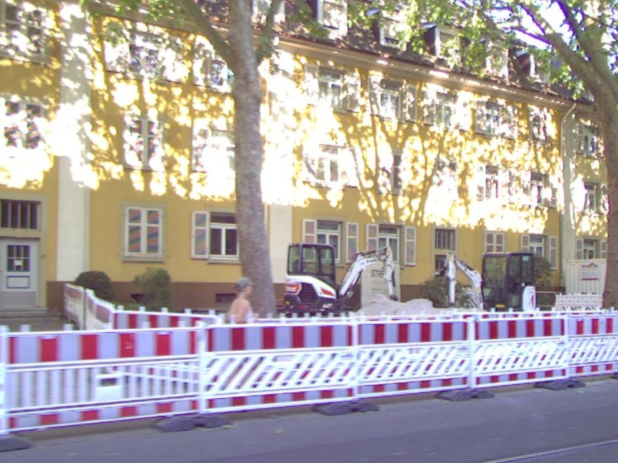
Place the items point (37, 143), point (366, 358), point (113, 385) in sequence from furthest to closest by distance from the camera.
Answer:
1. point (37, 143)
2. point (366, 358)
3. point (113, 385)

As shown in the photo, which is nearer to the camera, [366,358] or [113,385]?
[113,385]

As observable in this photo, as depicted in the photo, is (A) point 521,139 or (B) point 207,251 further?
(A) point 521,139

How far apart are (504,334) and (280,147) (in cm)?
1642

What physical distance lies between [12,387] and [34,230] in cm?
1508

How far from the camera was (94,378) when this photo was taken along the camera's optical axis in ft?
21.9

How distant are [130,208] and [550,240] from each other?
21.0m

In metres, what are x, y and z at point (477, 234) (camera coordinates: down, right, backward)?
(0.17, 7.62, -30.47)

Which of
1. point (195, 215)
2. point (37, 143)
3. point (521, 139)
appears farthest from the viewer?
point (521, 139)

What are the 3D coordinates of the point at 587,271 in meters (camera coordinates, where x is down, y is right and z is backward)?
(1.79, 12.84, -30.98)

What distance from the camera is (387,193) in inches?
1092

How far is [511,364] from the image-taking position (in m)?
12.1

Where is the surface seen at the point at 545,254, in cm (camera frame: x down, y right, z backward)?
(112, 1154, -3288)

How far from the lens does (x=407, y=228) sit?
2823cm

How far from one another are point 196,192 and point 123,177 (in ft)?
8.61

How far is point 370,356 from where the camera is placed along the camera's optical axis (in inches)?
424

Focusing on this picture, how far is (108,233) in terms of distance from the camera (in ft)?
70.5

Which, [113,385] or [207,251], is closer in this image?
[113,385]

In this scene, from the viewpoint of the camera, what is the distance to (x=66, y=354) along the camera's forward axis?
21.5 ft

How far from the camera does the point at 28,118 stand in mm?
20268

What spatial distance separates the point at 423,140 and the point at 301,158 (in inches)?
251

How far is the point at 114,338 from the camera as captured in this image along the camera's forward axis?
681 centimetres

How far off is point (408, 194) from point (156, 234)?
11.2 metres
